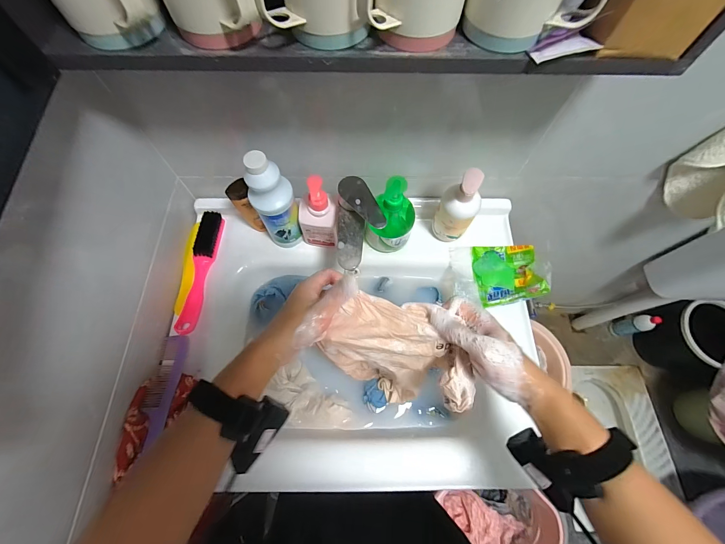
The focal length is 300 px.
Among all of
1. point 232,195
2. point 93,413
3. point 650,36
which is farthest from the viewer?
point 232,195

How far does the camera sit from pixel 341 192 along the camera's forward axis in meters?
0.447

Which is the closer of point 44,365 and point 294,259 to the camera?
point 44,365

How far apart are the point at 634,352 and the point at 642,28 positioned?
4.820 feet

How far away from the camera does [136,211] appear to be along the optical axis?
43.9 cm

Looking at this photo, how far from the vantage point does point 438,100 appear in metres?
0.493

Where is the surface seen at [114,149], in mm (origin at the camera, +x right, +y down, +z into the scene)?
(-320, -158, 394)

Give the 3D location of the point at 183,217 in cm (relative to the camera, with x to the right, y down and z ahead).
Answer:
(-31.8, -9.6, 54.1)

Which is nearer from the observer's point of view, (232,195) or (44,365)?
(44,365)

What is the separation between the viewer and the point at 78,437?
0.348 metres

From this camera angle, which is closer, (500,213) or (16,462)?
(16,462)

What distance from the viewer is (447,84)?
0.479m

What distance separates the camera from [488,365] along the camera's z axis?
28.3 centimetres

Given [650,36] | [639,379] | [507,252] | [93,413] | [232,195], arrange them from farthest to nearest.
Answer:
[639,379]
[507,252]
[232,195]
[93,413]
[650,36]

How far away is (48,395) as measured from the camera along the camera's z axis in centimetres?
31.4

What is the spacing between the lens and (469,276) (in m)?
0.555

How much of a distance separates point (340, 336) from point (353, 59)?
267 millimetres

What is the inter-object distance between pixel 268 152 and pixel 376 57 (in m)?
0.302

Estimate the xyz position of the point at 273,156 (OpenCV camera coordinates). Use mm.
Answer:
(-155, -200, 528)

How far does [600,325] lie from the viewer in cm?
130.4

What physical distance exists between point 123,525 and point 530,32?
484 mm

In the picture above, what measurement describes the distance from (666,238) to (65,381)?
1177 mm

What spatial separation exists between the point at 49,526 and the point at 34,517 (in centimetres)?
2.4
